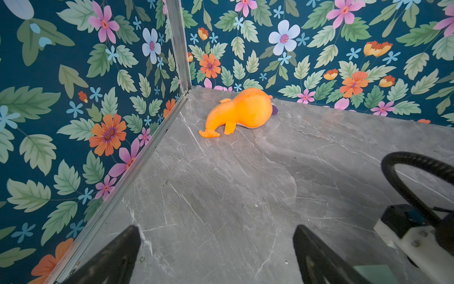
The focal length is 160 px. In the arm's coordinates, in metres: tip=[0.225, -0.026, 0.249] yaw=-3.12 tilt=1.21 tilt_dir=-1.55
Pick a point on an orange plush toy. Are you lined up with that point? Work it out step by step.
Orange plush toy: pixel (248, 110)
Where the gripper would land if lowered straight down: (219, 276)
Gap right in the picture ≈ 0.080 m
Gap up in the picture ≈ 0.331 m
Picture right, in the arm's axes = (cos(yaw), sin(yaw)) = (cos(-3.12), sin(-3.12)) = (-1.000, -0.022)
Picture up, in the arm's axes = (-sin(yaw), cos(yaw)) = (0.022, -1.000)
Move = gap right × picture right + gap up × picture up = 0.080 × (-1.000, -0.022) + 0.331 × (0.022, -1.000) = (-0.073, -0.333) m
Goal = tip + move = (0.225, -0.026) + (-0.073, -0.333) = (0.152, -0.359) m
Length of the move = √((-0.073)² + (-0.333)²) = 0.341 m
Lined up (within 0.02 m)? 0.341 ≥ 0.02, so no
